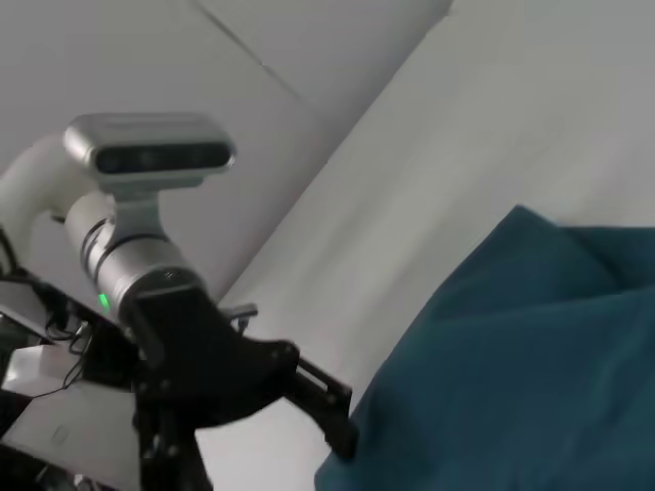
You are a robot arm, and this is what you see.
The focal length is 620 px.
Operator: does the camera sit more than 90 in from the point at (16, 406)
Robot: no
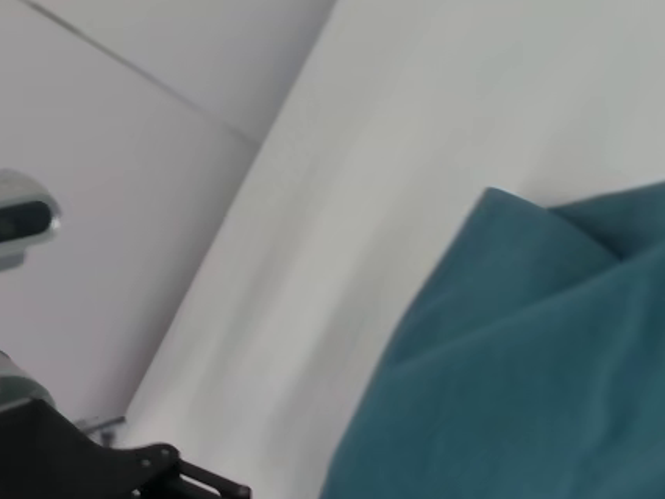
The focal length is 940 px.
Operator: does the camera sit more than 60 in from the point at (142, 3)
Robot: no
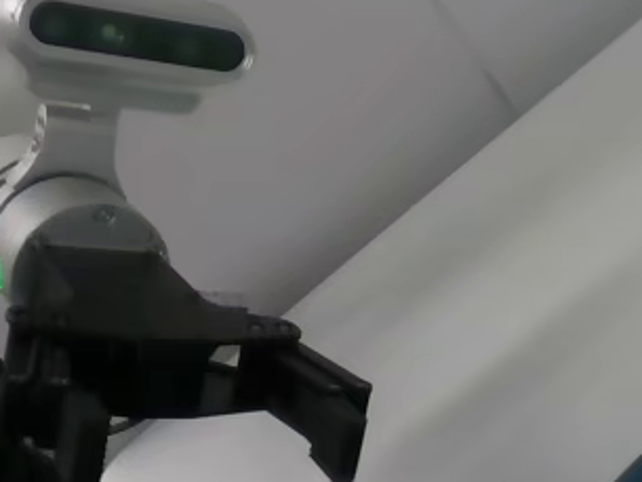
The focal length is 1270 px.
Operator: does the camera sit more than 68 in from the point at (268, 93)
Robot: no
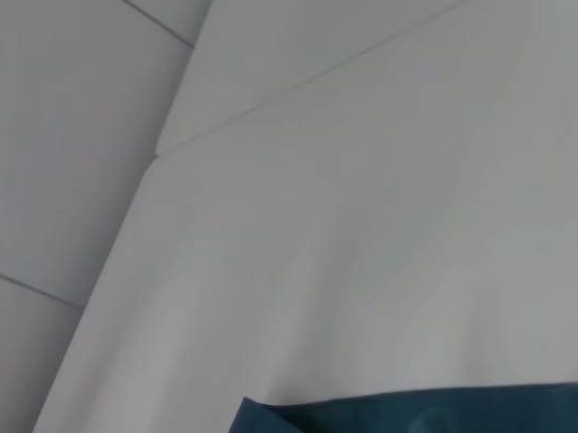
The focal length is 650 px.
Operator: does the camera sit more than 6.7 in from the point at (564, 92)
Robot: yes
